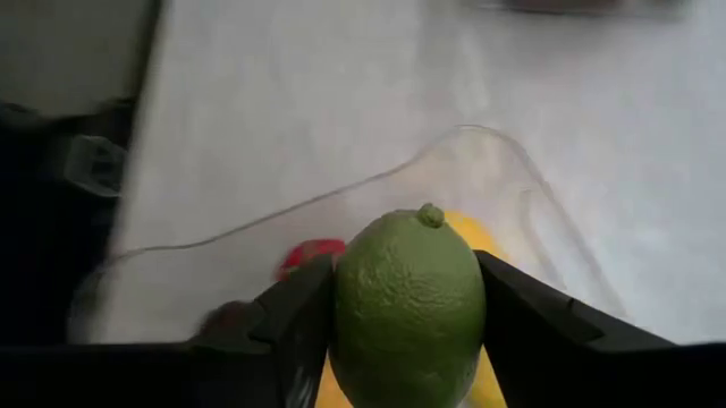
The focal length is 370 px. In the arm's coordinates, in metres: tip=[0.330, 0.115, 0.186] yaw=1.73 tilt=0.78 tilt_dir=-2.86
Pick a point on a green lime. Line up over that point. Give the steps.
Green lime: at (410, 300)
Going straight down, the gripper lands at: (399, 267)
Error right in the image ≈ 0.003 m
Error up in the image ≈ -0.014 m
Image right, in the arm's axes = (cos(yaw), sin(yaw)) = (cos(1.73), sin(1.73)) = (-0.159, 0.987)
Image up, in the arm's axes = (-sin(yaw), cos(yaw)) = (-0.987, -0.159)
Move = error right × image right + error up × image up = 0.003 × (-0.159, 0.987) + (-0.014) × (-0.987, -0.159) = (0.013, 0.005) m
Goal = tip + move = (0.330, 0.115) + (0.013, 0.005) = (0.343, 0.120) m
Distance to move = √(0.013² + 0.005²) = 0.014 m
Already lined up (within 0.02 m)? 0.014 < 0.02, so yes
